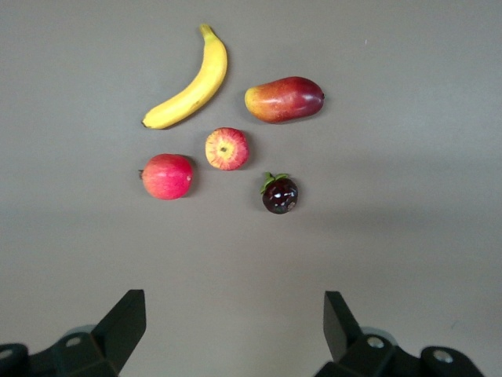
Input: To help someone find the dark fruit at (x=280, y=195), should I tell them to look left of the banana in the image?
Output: no
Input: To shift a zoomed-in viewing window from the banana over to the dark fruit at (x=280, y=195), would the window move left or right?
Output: right
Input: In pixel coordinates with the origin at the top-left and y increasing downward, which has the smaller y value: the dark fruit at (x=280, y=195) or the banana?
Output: the banana
